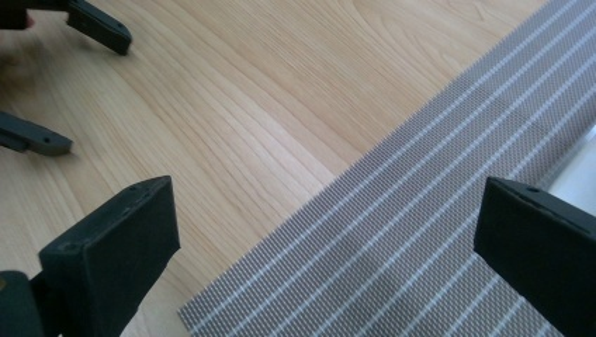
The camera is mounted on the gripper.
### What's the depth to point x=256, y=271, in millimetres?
152 mm

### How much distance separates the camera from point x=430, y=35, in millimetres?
220 mm

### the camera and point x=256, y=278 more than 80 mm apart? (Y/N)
Y

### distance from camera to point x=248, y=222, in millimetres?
164 mm

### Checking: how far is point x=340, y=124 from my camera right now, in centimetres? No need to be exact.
19 cm

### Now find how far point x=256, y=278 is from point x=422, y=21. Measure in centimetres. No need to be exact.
21 cm

